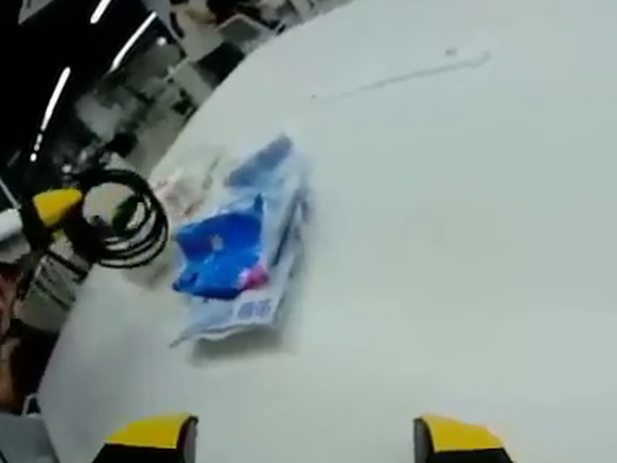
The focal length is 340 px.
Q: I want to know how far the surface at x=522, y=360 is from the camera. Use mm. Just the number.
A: 131
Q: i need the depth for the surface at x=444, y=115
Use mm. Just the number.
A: 274
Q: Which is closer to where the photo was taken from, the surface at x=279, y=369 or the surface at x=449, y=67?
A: surface at x=279, y=369
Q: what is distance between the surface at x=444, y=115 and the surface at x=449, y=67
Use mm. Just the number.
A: 95
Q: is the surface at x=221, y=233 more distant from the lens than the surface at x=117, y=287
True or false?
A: false
